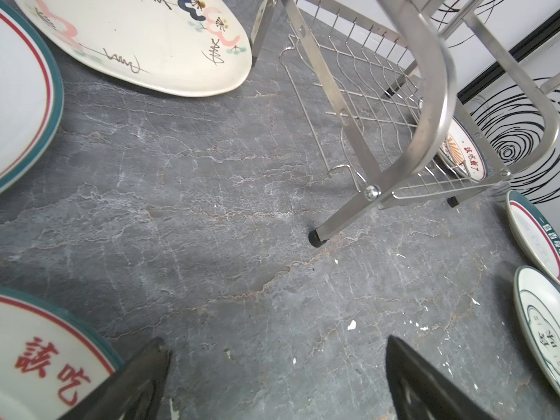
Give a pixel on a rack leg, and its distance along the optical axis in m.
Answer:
[319, 240], 0.218 m

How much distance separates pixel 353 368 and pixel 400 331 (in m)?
0.07

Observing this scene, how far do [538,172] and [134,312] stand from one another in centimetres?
89.0

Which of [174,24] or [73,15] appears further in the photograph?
[174,24]

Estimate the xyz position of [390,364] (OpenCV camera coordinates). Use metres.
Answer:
(0.042, 0.055, 0.089)

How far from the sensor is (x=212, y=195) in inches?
7.75

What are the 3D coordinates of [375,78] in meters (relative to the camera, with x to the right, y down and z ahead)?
(0.192, -0.248, 0.480)

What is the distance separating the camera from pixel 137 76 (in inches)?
7.80

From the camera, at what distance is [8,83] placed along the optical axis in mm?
150

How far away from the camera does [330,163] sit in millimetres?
291

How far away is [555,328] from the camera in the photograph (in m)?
0.37

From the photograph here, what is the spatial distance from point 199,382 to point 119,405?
8.7cm

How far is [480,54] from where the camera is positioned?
2.137 feet

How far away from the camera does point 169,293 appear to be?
0.500ft

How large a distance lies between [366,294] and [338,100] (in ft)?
0.55

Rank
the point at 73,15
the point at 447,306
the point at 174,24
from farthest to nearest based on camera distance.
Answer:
the point at 447,306, the point at 174,24, the point at 73,15

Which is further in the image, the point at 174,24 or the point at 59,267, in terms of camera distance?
the point at 174,24

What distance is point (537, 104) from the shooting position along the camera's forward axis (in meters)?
0.30
